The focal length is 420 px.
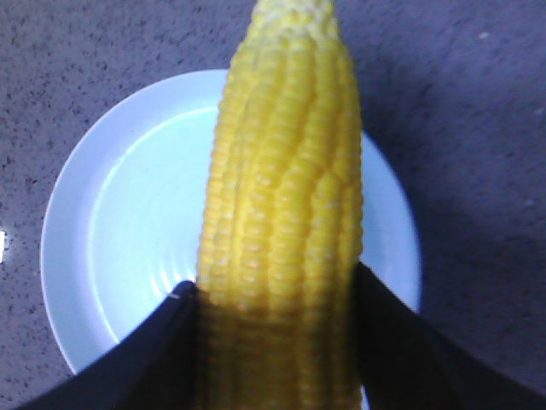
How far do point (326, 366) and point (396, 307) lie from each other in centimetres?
2.2

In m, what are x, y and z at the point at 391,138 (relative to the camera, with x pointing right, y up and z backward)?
(0.060, 0.028, -0.210)

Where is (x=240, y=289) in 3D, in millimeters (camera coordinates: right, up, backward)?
(-7, -23, -103)

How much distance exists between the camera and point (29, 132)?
24.8cm

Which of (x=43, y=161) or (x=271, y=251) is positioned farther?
(x=43, y=161)

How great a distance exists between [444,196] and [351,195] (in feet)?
0.368

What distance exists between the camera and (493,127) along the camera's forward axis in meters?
0.203

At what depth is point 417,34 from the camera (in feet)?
0.699

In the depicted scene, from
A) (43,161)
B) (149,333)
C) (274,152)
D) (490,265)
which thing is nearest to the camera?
(149,333)

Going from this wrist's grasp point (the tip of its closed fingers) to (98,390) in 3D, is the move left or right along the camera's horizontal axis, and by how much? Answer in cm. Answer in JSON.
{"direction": "left", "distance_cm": 3.0}

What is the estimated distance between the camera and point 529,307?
0.633 feet

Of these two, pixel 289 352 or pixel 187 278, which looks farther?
pixel 187 278

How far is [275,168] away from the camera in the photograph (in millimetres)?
106

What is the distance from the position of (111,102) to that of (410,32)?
16.6cm

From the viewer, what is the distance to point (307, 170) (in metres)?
0.106

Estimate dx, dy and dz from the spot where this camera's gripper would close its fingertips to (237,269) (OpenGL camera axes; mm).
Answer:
(-11, 13, 12)

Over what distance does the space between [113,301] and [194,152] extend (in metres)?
0.091

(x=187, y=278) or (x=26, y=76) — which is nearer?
(x=187, y=278)

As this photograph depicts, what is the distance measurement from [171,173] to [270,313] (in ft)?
0.470

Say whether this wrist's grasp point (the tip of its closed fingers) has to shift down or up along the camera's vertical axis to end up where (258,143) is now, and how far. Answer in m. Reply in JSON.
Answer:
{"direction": "up", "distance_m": 0.045}

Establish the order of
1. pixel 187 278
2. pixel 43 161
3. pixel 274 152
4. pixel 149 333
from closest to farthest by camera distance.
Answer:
1. pixel 149 333
2. pixel 274 152
3. pixel 187 278
4. pixel 43 161

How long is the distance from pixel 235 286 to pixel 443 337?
0.048 m

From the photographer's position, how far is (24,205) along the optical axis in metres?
0.245

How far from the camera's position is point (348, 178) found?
111 millimetres

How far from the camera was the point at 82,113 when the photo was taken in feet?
0.798

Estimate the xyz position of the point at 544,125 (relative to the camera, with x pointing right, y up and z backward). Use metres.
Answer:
(0.129, 0.033, -0.199)

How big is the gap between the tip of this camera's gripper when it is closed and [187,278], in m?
0.115
